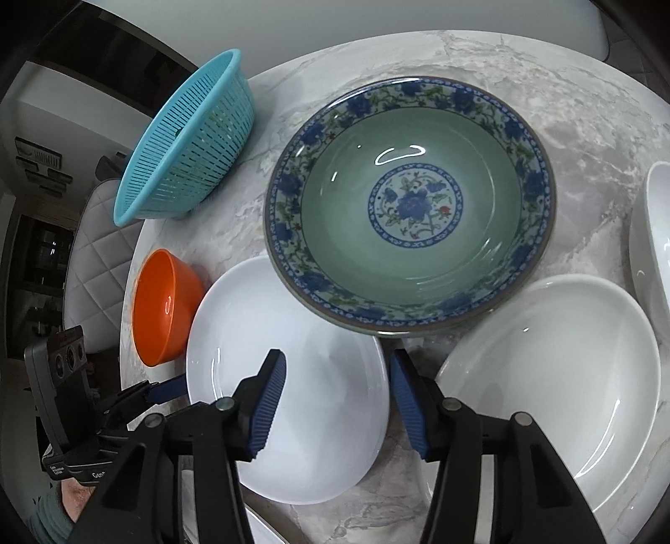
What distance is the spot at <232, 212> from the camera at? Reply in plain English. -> I'd say 23.5 cm.
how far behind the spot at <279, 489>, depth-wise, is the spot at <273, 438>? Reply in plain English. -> 3.3 cm behind.
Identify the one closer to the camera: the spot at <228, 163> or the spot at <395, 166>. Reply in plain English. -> the spot at <395, 166>
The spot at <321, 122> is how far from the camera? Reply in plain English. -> It's about 13.8 cm away.
